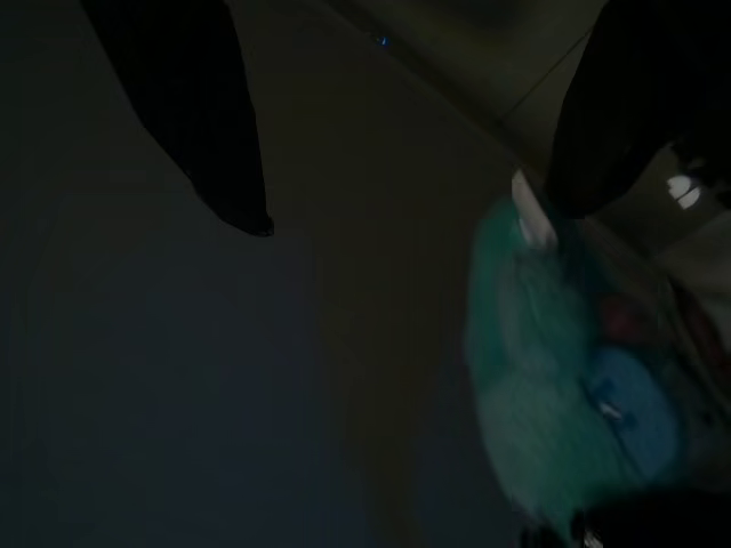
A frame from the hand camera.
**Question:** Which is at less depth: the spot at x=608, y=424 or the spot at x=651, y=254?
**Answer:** spot at x=608, y=424

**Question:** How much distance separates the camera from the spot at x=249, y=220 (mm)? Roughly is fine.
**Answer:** 97

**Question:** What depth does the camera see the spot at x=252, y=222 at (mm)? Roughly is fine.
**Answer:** 98

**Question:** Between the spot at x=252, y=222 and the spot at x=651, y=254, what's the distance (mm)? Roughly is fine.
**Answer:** 911

